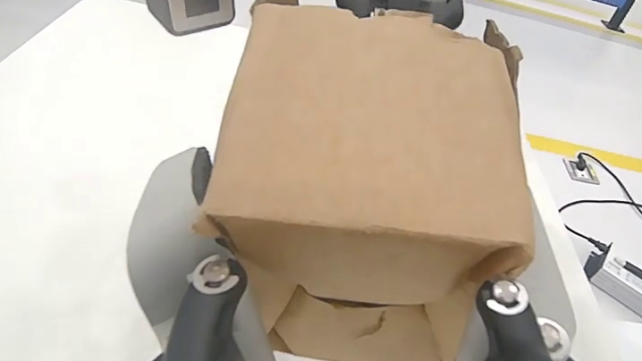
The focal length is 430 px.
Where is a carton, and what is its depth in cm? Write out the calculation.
Location: (368, 137)
Edge pixels: (214, 162), (531, 212)
Size in pixels = sqrt((531 - 214)**2 + (212 - 162)**2) = 321 px
Physical size ~ 7.2 cm
Distance from the camera = focal length * physical size / size in pixels = 430 * 7.2 / 321 = 9.6 cm
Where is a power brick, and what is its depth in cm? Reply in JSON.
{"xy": [638, 287], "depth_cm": 116.8}
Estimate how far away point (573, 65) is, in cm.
239.8
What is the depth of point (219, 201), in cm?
9.3
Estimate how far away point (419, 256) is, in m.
0.098
